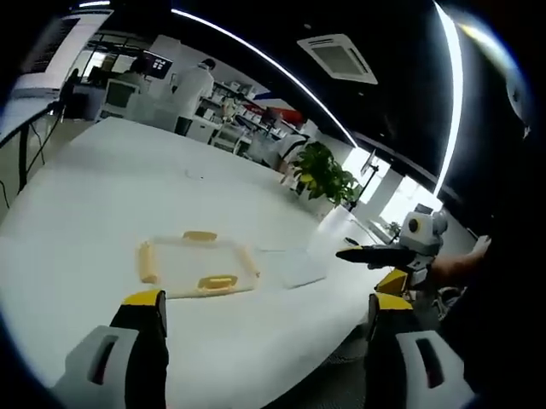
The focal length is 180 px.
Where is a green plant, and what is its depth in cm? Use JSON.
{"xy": [322, 176], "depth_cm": 84.8}
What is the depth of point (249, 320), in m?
0.224
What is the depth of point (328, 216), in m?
1.123
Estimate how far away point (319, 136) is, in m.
6.260
